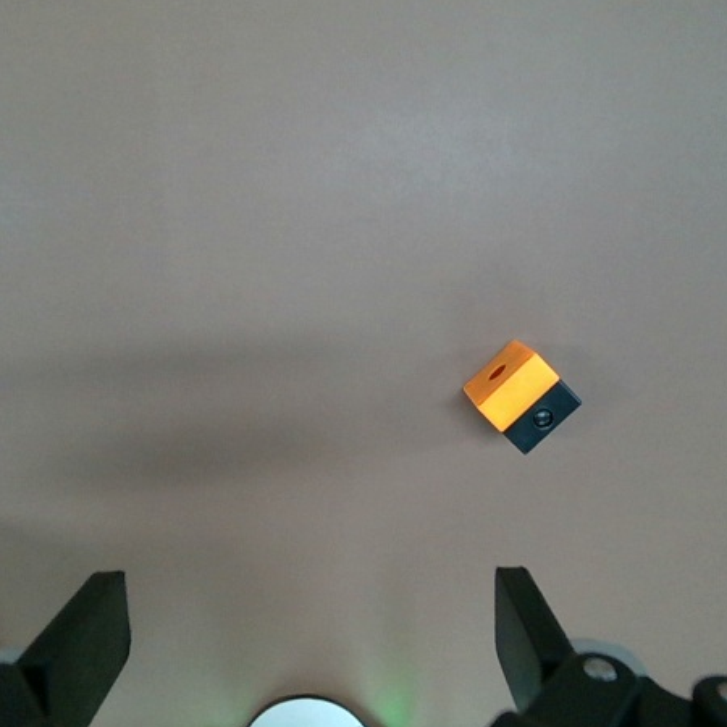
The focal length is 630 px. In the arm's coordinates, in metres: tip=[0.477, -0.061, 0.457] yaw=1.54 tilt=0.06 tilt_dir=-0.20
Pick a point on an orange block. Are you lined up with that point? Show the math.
Orange block: at (519, 393)
Going straight down, the gripper lands at: (341, 329)
Offset right in the picture ≈ 0.160 m
Offset up in the picture ≈ -0.050 m
Picture right, in the arm's axes = (cos(yaw), sin(yaw)) = (cos(1.54), sin(1.54)) = (0.031, 1.000)
Picture up, in the arm's axes = (-sin(yaw), cos(yaw)) = (-1.000, 0.031)
Move = offset right · picture right + offset up · picture up = 0.160 · (0.031, 1.000) + (-0.050) · (-1.000, 0.031) = (0.055, 0.158) m
Target = tip + move = (0.477, -0.061) + (0.055, 0.158) = (0.532, 0.097) m
Length of the move = √(0.055² + 0.158²) = 0.167 m
Lined up (within 0.02 m)? 0.167 ≥ 0.02, so no
